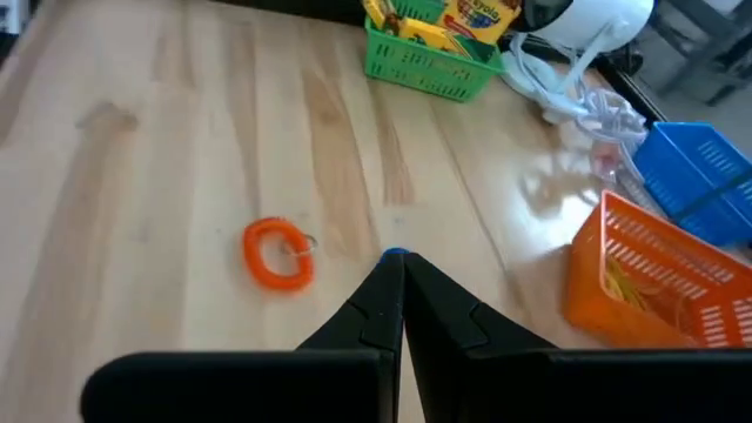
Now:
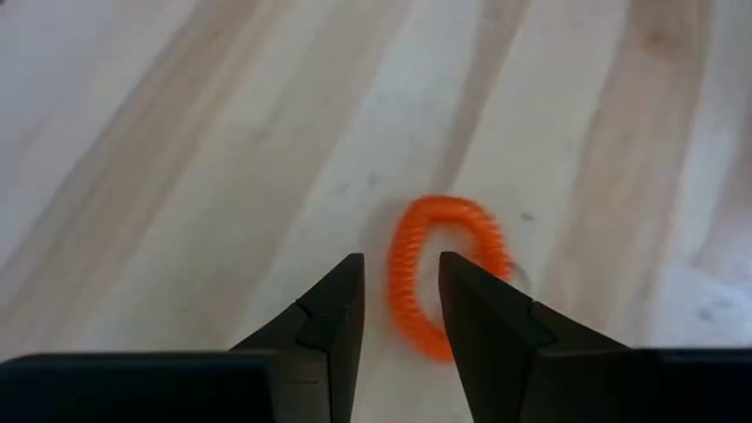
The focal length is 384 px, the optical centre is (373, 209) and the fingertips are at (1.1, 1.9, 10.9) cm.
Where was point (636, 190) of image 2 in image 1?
[346, 184]
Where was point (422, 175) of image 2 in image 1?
[243, 217]
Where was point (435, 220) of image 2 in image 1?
[259, 232]
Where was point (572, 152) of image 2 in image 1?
[311, 179]
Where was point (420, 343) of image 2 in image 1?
[280, 287]
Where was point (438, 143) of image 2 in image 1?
[244, 200]
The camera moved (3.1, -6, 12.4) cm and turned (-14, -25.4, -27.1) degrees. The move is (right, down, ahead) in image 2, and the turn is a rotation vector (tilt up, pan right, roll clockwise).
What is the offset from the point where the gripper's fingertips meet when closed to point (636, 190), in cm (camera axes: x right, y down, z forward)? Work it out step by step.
Same point in image 1: (346, 184)
Lens distortion: small
Corrected for the turn = (346, 184) rotated by (14, 25.4, 27.1) degrees = (562, 115)
Parallax in y = 115 − 190 = -75 px
Pixels from centre = 115 − 209 = -94 px
Depth = (focal length × move down − pixels from centre × move ahead) / parallax = (384 × (-6) − (-94) × 12.4) / (-75) = (-2304 − (-1165.6)) / (-75) = -1138.4 / (-75) = 15.2 cm
Right of the camera ≈ 10.6 cm
Down from the camera ≈ -0.7 cm
From the fingertips = (right, down, depth) − fingertips = (10.6, -0.7, 15.2) − (1.1, 1.9, 10.9) = (9.5, -2.6, 4.3) cm
Between the fingers? no
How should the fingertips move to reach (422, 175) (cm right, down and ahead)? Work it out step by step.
Same point in image 1: (243, 217)
Lens distortion: small
Corrected for the turn = (243, 217) rotated by (14, 25.4, 27.1) degrees = (444, 105)
Parallax in y = 105 − 175 = -70 px
Pixels from centre = 105 − 209 = -104 px
Depth = (focal length × move down − pixels from centre × move ahead) / parallax = (384 × (-6) − (-104) × 12.4) / (-70) = (-2304 − (-1289.6)) / (-70) = -1014.4 / (-70) = 14.5 cm
Right of the camera = (x − centre x) × depth / focal length = (422 − 373) × 14.5 / 384 = 1.9 cm
Down from the camera = (y − centre y) × depth / focal length = (175 − 209) × 14.5 / 384 = -1.3 cm
From the fingertips = (right, down, depth) − fingertips = (1.9, -1.3, 14.5) − (1.1, 1.9, 10.9) = (0.8, -3.2, 3.6) cm
Between the fingers? no
